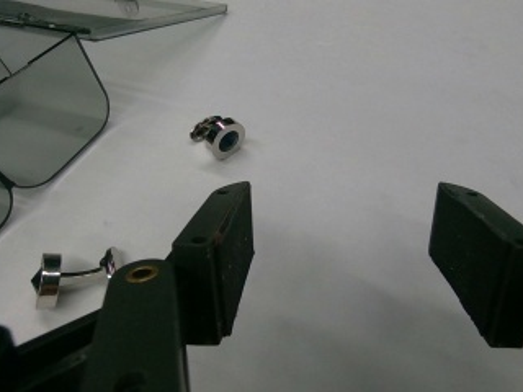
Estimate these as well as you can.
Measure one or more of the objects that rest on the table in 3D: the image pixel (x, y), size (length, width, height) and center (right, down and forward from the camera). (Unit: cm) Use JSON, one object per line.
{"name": "silver cufflink", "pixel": [223, 136], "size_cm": [2.4, 1.7, 1.7], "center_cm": [-2.0, -2.9, 16.4]}

